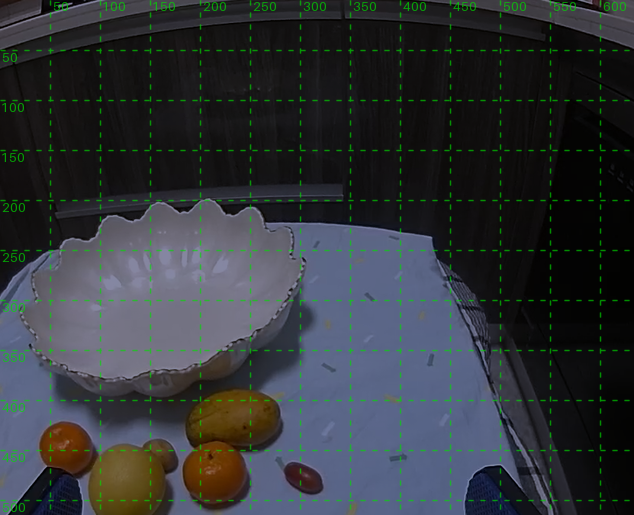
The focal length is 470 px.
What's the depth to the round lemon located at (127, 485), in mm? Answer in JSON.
{"result_mm": 266}

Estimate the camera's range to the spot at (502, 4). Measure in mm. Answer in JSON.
{"result_mm": 655}

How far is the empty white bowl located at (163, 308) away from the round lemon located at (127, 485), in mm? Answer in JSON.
{"result_mm": 244}

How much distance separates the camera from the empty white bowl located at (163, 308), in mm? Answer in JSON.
{"result_mm": 486}

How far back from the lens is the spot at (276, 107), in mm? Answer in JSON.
{"result_mm": 785}

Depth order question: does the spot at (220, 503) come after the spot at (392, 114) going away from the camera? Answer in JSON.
{"result": false}

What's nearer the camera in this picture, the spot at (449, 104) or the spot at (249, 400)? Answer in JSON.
{"result": "spot at (249, 400)"}

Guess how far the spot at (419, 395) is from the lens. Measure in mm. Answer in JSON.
{"result_mm": 385}

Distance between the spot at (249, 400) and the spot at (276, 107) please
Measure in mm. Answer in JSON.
{"result_mm": 573}

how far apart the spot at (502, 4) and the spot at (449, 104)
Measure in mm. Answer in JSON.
{"result_mm": 211}

